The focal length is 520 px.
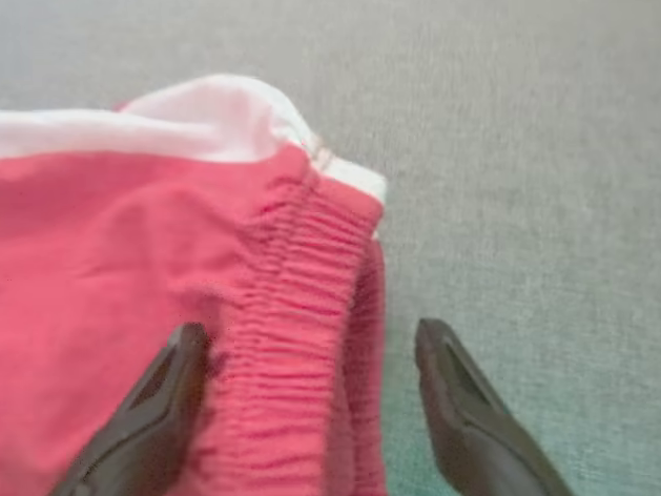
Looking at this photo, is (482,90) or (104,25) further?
(104,25)

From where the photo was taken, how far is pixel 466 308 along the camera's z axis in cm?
15.2

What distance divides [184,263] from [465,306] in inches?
3.30

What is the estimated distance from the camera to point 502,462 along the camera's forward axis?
0.237 feet

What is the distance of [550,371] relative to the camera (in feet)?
0.45

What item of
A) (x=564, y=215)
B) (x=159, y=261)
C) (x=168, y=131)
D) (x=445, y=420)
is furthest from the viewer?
(x=564, y=215)

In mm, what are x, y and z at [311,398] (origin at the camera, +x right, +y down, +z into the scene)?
(-3, 26, 88)

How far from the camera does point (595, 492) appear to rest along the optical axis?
0.12 m

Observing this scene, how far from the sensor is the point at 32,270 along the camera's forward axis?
15.1 centimetres

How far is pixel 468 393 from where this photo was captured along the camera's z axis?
3.43 inches

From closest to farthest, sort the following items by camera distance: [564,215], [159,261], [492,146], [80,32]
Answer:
[159,261]
[564,215]
[492,146]
[80,32]

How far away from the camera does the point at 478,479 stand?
7.4 centimetres

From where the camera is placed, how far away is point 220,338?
97 mm

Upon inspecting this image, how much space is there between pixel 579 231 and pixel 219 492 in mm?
137

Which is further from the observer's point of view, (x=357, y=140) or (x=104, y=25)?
(x=104, y=25)

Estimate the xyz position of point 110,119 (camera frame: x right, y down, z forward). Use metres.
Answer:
(-0.064, -0.037, 0.150)

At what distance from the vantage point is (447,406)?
0.09 m

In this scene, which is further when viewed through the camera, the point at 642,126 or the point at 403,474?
the point at 642,126

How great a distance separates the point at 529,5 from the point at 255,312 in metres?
0.26

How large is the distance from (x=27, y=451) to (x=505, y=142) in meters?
0.18

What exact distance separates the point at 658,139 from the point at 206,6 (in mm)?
236

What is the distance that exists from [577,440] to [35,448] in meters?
0.13

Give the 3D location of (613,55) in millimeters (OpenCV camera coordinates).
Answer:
(123, -84, 238)
